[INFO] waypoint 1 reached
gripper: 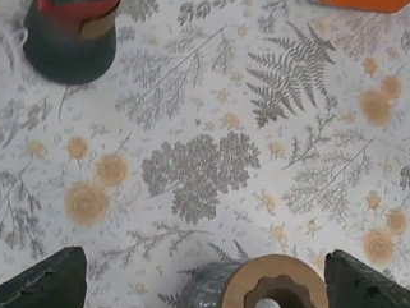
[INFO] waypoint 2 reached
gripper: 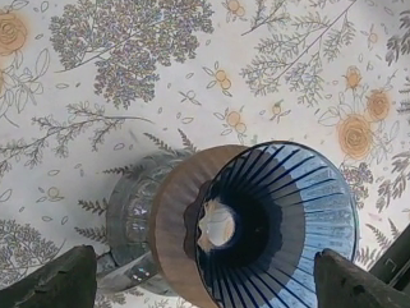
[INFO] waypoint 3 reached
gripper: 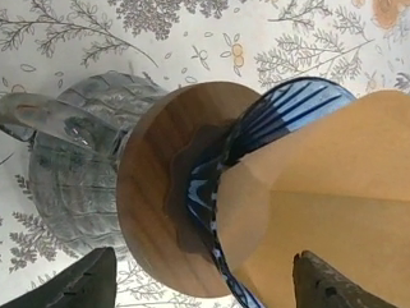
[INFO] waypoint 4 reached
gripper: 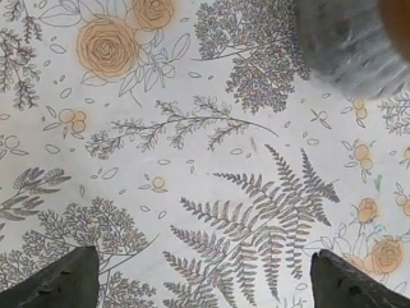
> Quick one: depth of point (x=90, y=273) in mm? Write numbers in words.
one hundred thirty-nine millimetres
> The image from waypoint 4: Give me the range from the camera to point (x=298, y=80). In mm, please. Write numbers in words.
three hundred sixty-five millimetres
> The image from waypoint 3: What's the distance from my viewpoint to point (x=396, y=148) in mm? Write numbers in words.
one hundred sixty-three millimetres
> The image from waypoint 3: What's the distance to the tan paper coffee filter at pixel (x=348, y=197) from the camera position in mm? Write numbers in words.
one hundred sixty-eight millimetres
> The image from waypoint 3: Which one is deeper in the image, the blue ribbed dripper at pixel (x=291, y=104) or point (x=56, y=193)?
point (x=56, y=193)
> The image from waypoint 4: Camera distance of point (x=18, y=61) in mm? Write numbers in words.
three hundred twelve millimetres
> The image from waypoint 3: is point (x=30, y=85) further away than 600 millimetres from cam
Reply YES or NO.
NO
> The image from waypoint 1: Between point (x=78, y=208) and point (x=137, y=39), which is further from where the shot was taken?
point (x=137, y=39)
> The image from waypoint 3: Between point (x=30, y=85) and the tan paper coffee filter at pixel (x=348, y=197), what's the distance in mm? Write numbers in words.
one hundred ninety-three millimetres
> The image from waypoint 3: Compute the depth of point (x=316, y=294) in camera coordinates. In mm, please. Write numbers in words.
one hundred sixteen millimetres
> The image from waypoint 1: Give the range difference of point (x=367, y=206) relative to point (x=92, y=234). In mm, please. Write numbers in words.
one hundred nine millimetres
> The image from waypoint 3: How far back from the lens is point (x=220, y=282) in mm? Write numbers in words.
two hundred twenty-nine millimetres
